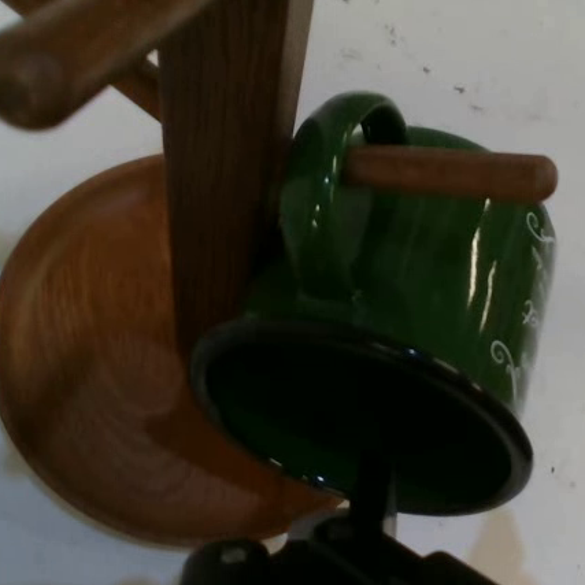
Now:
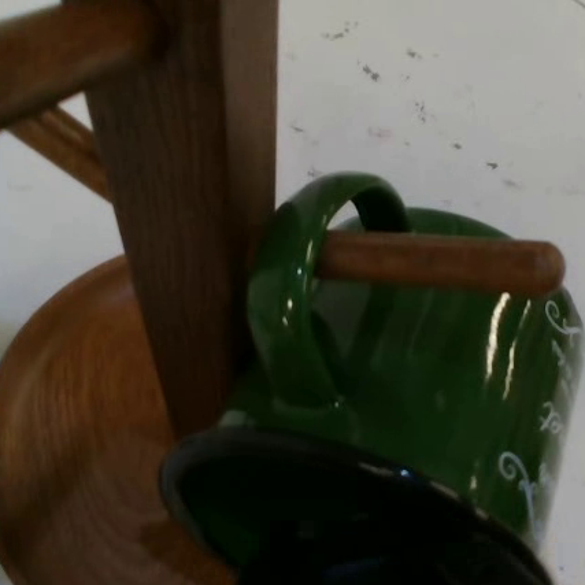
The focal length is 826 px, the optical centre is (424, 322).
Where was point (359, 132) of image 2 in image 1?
[333, 53]
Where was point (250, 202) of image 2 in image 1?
[284, 117]
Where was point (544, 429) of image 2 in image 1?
[525, 323]
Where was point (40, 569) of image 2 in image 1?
[54, 456]
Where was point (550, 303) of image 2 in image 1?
[530, 214]
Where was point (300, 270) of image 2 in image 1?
[327, 179]
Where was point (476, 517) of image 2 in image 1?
[471, 389]
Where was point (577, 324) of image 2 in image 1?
[551, 234]
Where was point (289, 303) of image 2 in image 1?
[317, 207]
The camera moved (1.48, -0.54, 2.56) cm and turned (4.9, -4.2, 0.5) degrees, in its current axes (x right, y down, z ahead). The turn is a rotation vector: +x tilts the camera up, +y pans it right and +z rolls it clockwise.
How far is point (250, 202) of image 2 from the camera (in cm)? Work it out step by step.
In image 1: (284, 117)
Lens distortion: small
With the camera's turn undone = (284, 117) rotated by (-4.9, 4.2, -0.5) degrees = (346, 193)
Disparity in x = 346 - 250 = 96 px
Pixels from centre = 346 - 424 = -78 px
Depth = (focal length · move right - pixels from centre · move ahead) / disparity = (826 · 1.48 - (-78) · 2.56) / 96 = (1222.48 - (-199.68)) / 96 = 1422.16 / 96 = 14.8 cm
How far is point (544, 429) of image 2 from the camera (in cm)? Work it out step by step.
In image 1: (525, 323)
Lens distortion: small
With the camera's turn undone = (525, 323) rotated by (-4.9, 4.2, -0.5) degrees = (588, 393)
Disparity in x = 588 - 544 = 44 px
Pixels from centre = 588 - 424 = 164 px
Depth = (focal length · move right - pixels from centre · move ahead) / disparity = (826 · 1.48 - 164 · 2.56) / 44 = (1222.48 - 419.84) / 44 = 802.64 / 44 = 18.2 cm
